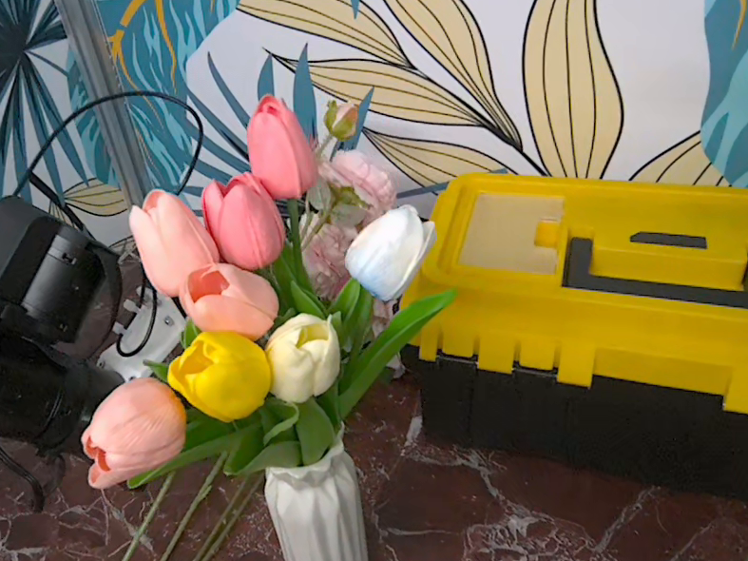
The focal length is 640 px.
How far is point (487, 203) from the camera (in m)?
0.53
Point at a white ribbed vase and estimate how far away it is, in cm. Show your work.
Position in the image: (316, 495)
Edge pixels: (283, 551), (363, 527)
Apparent size = sqrt((363 - 283)^2 + (551 - 527)^2) = 84 px
True size ≈ 5.5 cm
Distance from the camera = focal length * true size / apparent size = 640 * 5.5 / 84 = 41.9 cm
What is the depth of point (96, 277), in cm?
37.7
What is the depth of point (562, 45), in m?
0.54
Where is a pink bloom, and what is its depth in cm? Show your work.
Position in the image: (245, 226)
Edge pixels: (227, 186), (264, 266)
Apparent size = sqrt((264 - 227)^2 + (266 - 186)^2) = 88 px
True size ≈ 3.9 cm
Distance from the camera = focal length * true size / apparent size = 640 * 3.9 / 88 = 28.4 cm
